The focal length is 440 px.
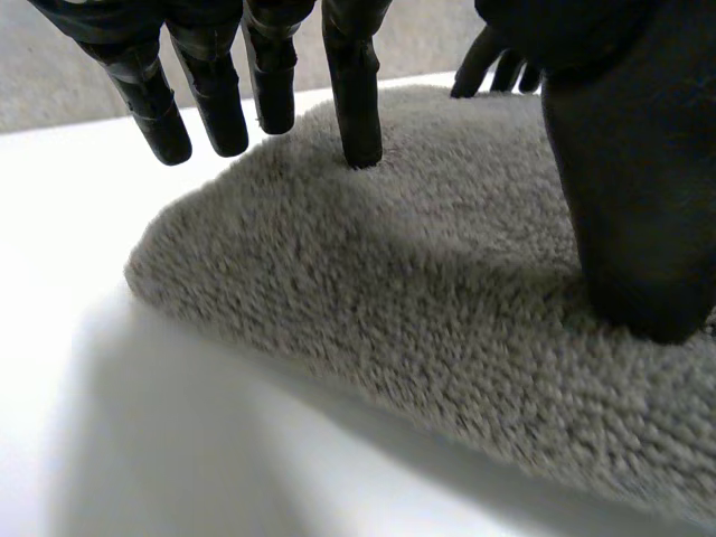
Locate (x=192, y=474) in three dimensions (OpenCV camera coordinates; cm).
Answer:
(-6.2, 7.6, 16.3)

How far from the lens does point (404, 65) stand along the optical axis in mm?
833

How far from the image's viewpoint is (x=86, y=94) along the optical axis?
561 mm

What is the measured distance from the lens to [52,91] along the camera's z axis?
53.9cm

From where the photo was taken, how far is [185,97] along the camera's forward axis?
62.9cm

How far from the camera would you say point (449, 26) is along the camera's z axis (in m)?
0.860

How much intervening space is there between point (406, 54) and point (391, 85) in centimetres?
8.7

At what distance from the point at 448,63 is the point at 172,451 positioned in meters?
0.914

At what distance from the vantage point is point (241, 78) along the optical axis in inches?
26.10

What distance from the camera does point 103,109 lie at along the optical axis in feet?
1.894

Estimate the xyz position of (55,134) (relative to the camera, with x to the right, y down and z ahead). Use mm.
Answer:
(-365, -165, 523)

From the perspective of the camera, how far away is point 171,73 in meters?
0.608

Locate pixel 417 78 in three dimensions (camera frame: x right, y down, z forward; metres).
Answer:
(0.113, -0.373, 0.843)

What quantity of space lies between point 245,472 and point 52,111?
0.584 m

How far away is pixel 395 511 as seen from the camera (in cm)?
15.2
